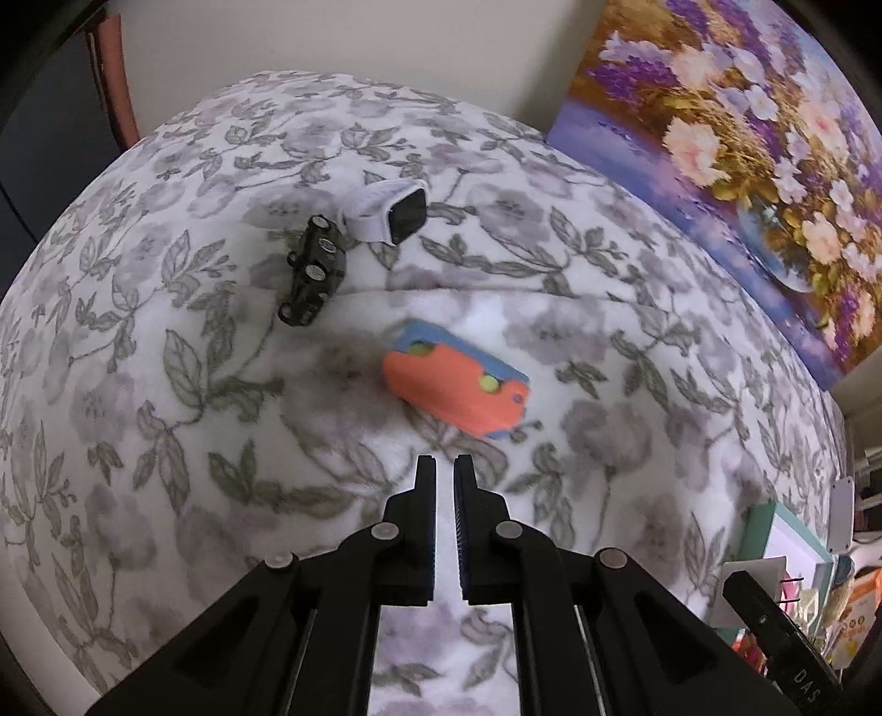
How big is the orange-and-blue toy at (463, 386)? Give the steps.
Actual size ≈ 7.0 cm
Endpoints: (393, 348), (522, 418)
Apparent size = sqrt((522 - 393)^2 + (418 - 348)^2) = 147 px
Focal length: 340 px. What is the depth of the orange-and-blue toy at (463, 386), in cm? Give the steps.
Depth = focal length * actual size / apparent size = 340 * 7.0 / 147 = 16.2 cm
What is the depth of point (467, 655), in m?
0.126
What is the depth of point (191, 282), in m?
0.173
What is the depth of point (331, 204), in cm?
21.4
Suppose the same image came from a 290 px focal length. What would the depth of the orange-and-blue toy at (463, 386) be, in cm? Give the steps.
Depth = focal length * actual size / apparent size = 290 * 7.0 / 147 = 13.8 cm
